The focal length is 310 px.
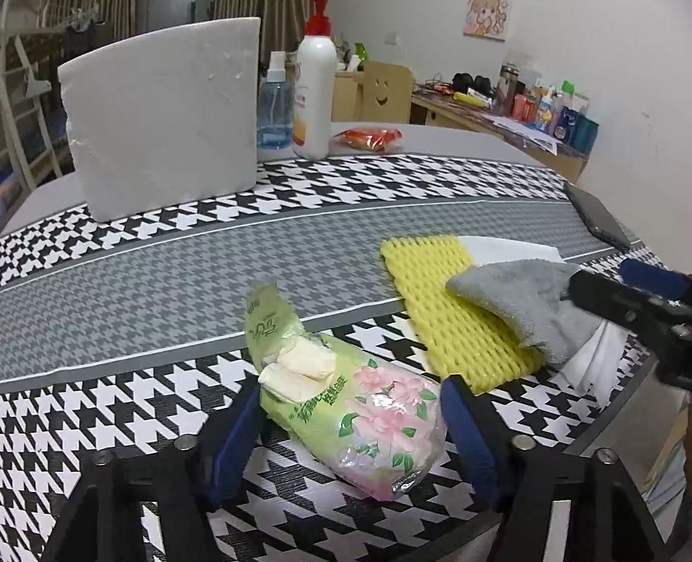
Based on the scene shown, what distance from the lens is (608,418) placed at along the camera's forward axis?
0.407ft

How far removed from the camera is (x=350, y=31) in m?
2.166

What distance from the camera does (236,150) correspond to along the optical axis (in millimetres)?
237

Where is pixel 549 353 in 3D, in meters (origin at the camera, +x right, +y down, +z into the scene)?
(0.100, 0.035, 0.127)

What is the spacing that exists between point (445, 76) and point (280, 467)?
1899 mm

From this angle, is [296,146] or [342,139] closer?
[296,146]

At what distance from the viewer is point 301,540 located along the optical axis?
85mm

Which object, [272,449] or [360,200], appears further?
[360,200]

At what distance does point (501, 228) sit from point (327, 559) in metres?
0.283

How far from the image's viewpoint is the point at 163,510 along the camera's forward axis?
0.044m

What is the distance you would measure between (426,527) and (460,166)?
0.402 meters

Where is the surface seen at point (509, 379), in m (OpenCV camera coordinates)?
(0.086, 0.051, 0.141)

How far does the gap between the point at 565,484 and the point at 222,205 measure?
11.01 inches

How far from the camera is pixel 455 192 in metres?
0.311

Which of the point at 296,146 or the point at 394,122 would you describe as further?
the point at 394,122

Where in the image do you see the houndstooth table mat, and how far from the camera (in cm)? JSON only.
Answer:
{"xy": [148, 269], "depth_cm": 18.4}

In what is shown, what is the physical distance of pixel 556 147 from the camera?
28.22 inches

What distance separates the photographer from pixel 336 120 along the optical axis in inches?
65.30
